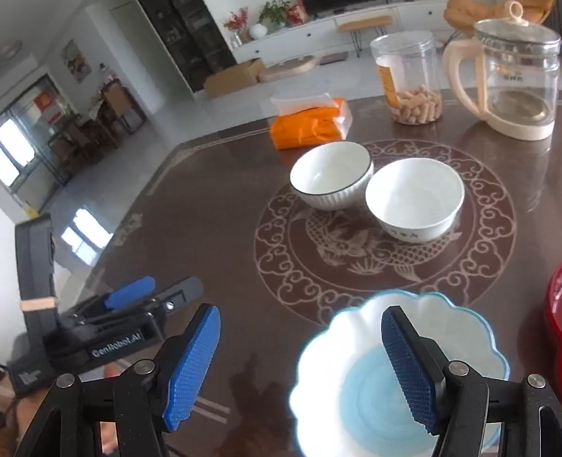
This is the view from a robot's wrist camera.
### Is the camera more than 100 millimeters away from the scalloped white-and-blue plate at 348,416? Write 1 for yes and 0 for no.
1

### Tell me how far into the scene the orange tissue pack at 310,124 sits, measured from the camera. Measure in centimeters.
About 49.6 centimeters from the camera.

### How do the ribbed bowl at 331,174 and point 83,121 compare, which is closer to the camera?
It looks like the ribbed bowl at 331,174 is nearer.

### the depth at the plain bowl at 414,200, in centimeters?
That's 31.6 centimeters.

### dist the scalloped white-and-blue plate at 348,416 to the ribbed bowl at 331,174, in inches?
Around 11.9 inches, point to point.

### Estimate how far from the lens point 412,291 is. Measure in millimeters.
I'd estimate 272 millimeters.

